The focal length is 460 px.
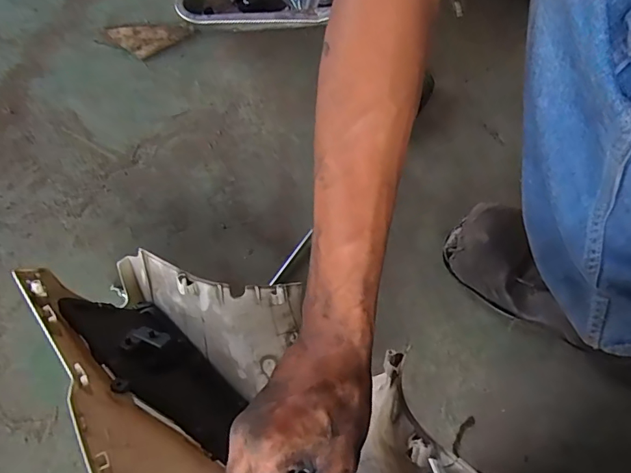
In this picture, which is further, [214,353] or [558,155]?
[214,353]

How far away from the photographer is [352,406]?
269mm

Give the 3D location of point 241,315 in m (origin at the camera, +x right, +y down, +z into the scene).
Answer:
(-0.073, 0.078, 0.449)

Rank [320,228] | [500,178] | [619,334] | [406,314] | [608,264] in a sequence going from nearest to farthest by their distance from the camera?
[320,228] < [608,264] < [619,334] < [406,314] < [500,178]

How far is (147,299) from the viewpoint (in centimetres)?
49.3

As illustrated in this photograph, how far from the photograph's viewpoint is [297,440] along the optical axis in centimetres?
24.6

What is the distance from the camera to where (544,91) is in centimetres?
28.2

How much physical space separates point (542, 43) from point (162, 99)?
0.505 meters

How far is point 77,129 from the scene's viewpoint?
60.3 cm

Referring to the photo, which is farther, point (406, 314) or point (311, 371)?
point (406, 314)

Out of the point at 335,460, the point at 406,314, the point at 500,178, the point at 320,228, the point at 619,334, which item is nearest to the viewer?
the point at 335,460

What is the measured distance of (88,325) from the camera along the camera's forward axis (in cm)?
43.3

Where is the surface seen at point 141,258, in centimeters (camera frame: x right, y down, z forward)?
(-17.9, 2.3, 47.1)

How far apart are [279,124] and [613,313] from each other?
437 millimetres

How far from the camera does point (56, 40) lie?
0.666 meters

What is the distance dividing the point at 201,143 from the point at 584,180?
1.492 feet

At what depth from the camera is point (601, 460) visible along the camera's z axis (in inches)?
18.78

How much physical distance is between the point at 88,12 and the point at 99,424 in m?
0.617

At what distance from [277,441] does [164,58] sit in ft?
1.902

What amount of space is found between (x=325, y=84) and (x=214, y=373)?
0.320 metres

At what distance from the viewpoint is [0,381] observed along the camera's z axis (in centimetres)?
48.4

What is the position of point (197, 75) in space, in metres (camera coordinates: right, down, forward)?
(-0.167, -0.226, 0.644)

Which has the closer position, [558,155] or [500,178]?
[558,155]
